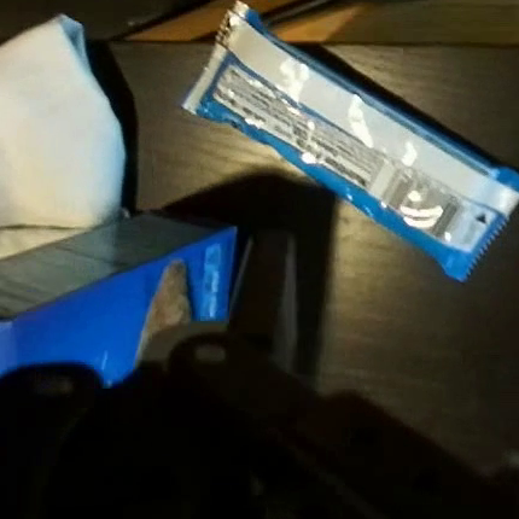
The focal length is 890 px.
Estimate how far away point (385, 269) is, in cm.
37.8
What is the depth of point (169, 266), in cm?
33.9
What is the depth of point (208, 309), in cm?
37.7
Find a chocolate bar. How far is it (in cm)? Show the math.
Pixel: (355, 144)
Opposite edges: (212, 52), (499, 233)
Size in pixels = √((499 − 212)² + (233 − 52)²) = 339 px
Actual size ≈ 14.3 cm
Distance from the camera = focal length × actual size ÷ size in pixels = 890 × 14.3 ÷ 339 = 37.5 cm
